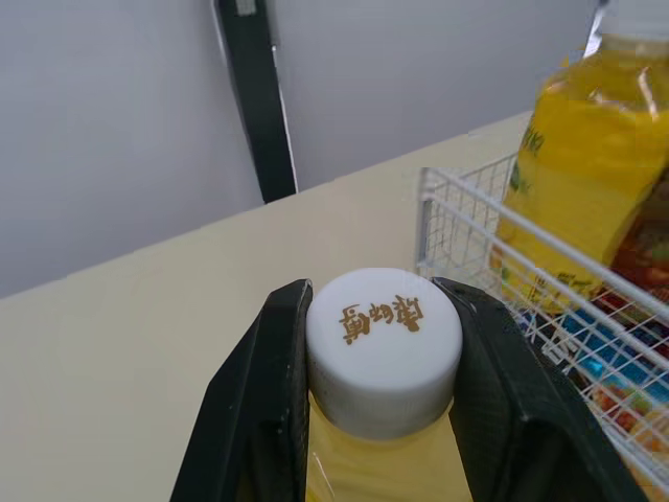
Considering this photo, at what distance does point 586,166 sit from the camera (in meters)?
0.18

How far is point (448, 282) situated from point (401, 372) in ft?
0.10

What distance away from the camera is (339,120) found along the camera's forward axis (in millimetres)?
768

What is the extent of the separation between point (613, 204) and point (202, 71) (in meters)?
0.59

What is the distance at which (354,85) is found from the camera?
0.74m

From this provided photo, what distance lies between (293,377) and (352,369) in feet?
0.04

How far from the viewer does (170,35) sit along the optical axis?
56.3cm

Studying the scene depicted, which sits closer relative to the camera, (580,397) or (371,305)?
(580,397)

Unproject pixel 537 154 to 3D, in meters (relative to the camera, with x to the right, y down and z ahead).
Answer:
(0.096, -0.046, 0.195)

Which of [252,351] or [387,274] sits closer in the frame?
[252,351]

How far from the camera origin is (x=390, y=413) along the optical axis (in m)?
0.07

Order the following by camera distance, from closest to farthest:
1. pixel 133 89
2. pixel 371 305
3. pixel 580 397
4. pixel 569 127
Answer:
pixel 580 397
pixel 371 305
pixel 569 127
pixel 133 89

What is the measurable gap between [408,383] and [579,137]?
15.8 cm

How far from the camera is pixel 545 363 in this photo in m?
0.07

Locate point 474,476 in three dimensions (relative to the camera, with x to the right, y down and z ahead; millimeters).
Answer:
(24, 39, 72)

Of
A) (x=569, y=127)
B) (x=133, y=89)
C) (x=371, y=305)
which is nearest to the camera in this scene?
(x=371, y=305)

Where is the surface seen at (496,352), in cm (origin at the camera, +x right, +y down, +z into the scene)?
(2.6, 1.6, 6.7)

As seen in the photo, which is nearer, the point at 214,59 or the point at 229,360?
the point at 229,360

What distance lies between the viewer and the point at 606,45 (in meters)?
0.17

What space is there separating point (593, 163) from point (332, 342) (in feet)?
0.53

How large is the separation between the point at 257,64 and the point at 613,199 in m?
0.57

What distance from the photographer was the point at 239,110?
2.189 feet

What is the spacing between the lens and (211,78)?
2.039ft
